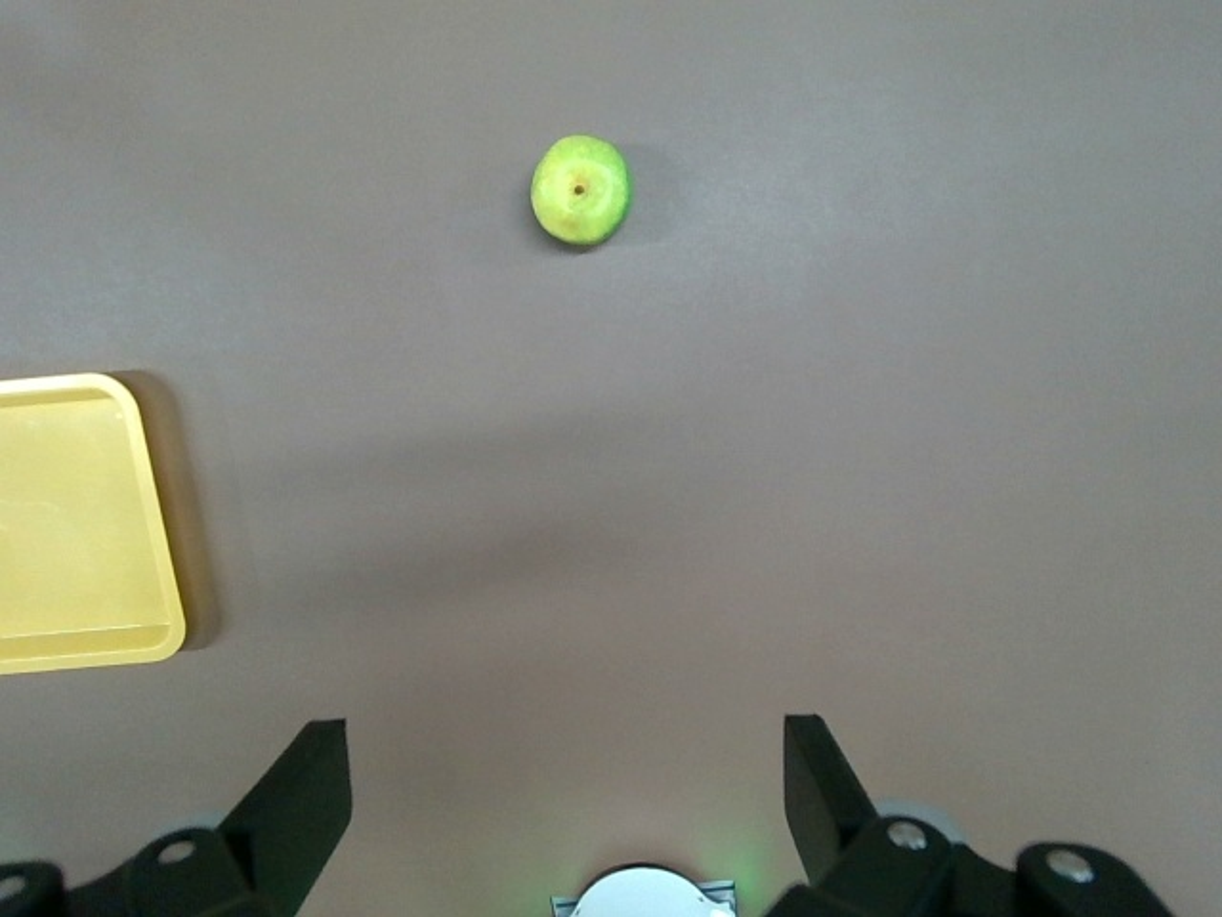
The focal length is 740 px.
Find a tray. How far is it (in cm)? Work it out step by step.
Location: (90, 597)
Edge pixels: (73, 374), (94, 666)
Apparent size = √((94 − 73)² + (666 − 374)²) = 293 px
Real size ≈ 26.6 cm
Depth = focal length × real size / apparent size = 740 × 26.6 / 293 = 67.2 cm
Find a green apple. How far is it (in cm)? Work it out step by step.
Location: (583, 182)
Edge pixels: (557, 238), (605, 142)
Apparent size = √((605 − 557)² + (238 − 142)²) = 107 px
Real size ≈ 7.8 cm
Depth = focal length × real size / apparent size = 740 × 7.8 / 107 = 53.9 cm
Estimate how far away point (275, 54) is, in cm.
59.0
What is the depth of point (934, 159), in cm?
59.6
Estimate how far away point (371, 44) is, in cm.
58.7
